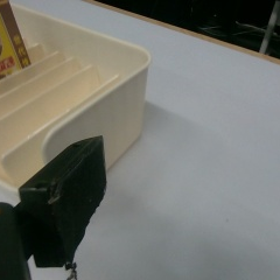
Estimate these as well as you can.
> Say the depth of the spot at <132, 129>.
9.7 inches
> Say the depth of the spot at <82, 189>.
3.1 inches
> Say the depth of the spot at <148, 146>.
10.6 inches
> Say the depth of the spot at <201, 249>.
7.6 inches
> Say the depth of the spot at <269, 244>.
7.5 inches
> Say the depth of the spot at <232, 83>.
13.7 inches
